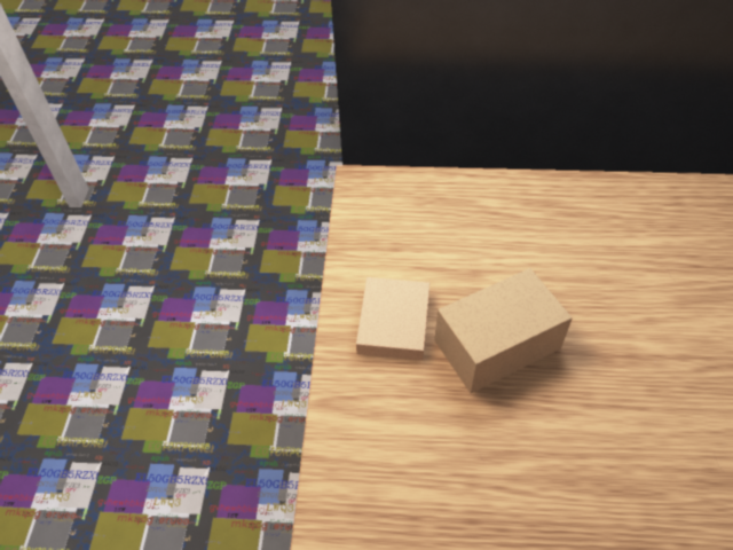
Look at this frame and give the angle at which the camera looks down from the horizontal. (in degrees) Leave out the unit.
53
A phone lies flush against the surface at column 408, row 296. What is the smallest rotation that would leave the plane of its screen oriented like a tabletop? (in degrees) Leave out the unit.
0
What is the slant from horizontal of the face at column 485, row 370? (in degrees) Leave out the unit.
90
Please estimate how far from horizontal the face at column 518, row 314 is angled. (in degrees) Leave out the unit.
0
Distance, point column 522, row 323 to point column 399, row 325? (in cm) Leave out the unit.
17
